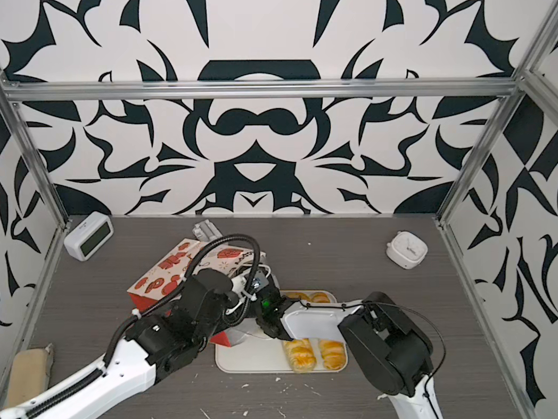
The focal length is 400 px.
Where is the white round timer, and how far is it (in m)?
(407, 249), 1.110 m
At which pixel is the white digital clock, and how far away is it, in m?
(89, 234), 1.089 m
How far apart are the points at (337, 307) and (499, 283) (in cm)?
63.3
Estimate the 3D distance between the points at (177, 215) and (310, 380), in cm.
64.8
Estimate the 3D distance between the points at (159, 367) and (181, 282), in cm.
12.2
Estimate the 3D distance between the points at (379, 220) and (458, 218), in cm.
23.4
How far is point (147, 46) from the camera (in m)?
0.89
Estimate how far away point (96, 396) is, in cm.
46.5
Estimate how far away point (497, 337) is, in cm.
103.0
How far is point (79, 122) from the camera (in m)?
1.04
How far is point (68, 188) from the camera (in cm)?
120.8
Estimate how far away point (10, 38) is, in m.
0.89
